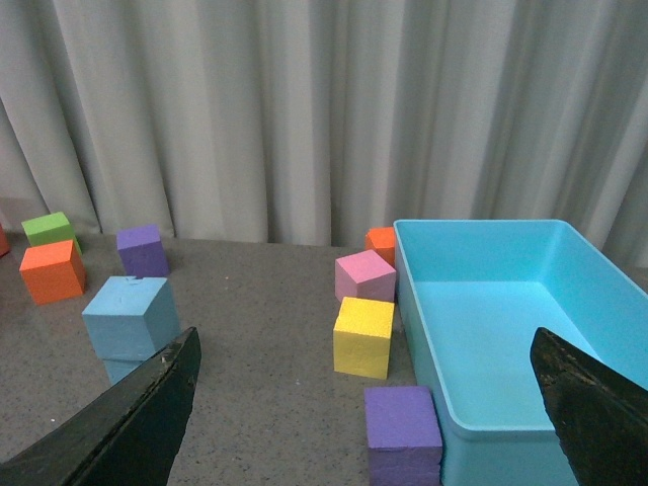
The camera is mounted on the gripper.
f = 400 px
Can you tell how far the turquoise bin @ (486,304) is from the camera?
Approximately 0.558 m.
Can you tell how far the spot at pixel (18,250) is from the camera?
Approximately 0.690 m.
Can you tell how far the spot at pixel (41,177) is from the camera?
Approximately 0.670 m.
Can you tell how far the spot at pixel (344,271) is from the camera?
Approximately 0.520 m.
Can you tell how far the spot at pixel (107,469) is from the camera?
Approximately 0.065 m.
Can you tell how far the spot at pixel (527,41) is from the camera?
Approximately 0.561 m.
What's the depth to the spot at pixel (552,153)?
Approximately 0.596 m.
